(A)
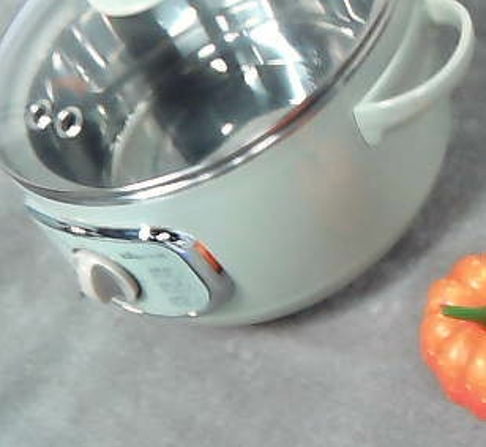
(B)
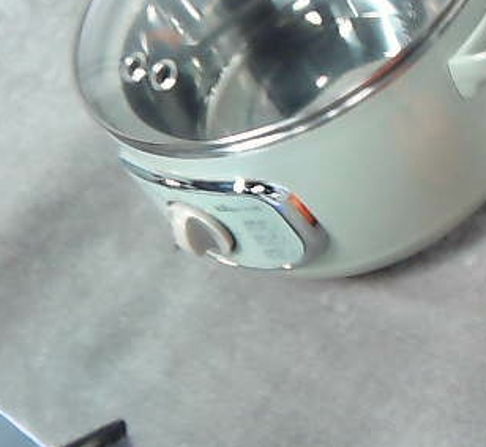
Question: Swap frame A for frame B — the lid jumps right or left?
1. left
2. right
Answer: 2

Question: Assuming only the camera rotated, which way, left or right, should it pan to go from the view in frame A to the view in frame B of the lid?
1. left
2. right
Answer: 1

